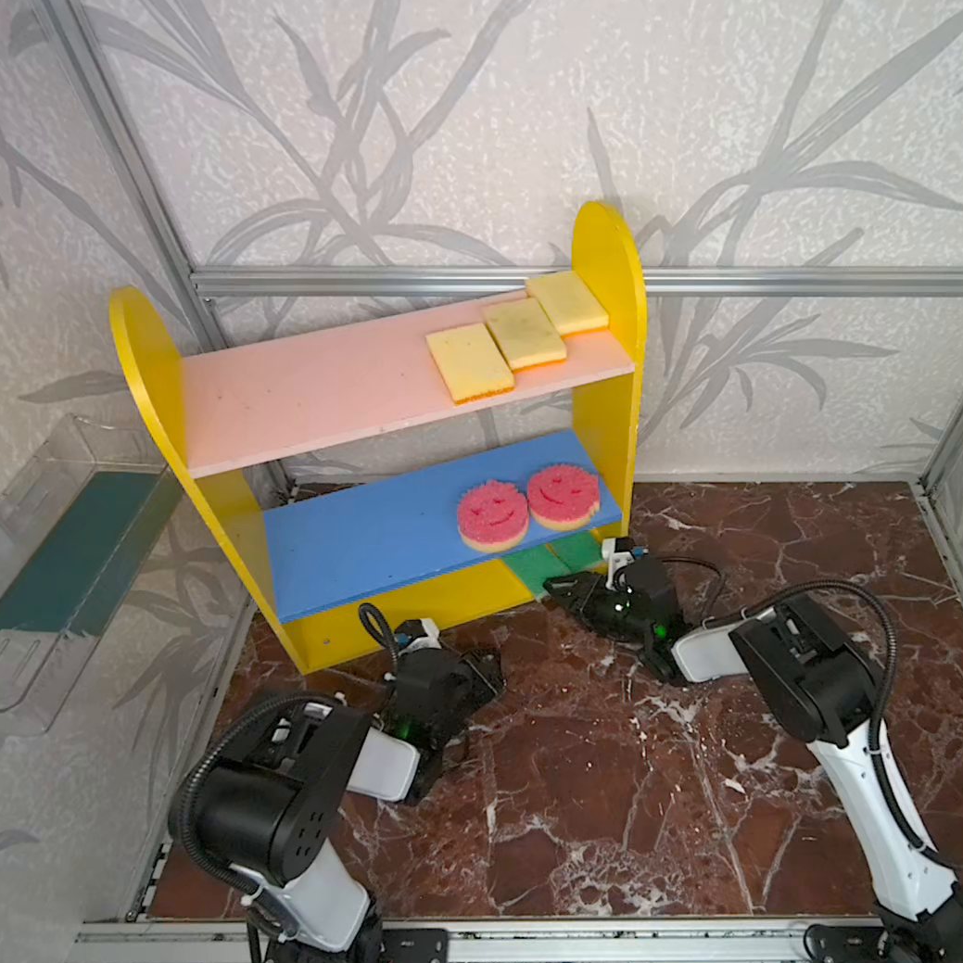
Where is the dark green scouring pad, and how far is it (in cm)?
(69, 601), 61.1 cm
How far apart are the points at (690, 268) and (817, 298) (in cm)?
20.7
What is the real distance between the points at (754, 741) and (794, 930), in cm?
22.4
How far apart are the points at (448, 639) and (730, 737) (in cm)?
43.3
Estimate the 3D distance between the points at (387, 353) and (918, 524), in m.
0.924
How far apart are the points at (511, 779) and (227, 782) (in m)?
0.468
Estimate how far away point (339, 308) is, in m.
1.016
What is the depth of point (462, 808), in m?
0.870
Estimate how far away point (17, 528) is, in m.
0.691
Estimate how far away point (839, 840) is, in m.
0.845
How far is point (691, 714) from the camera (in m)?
0.953
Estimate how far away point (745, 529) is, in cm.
117.7
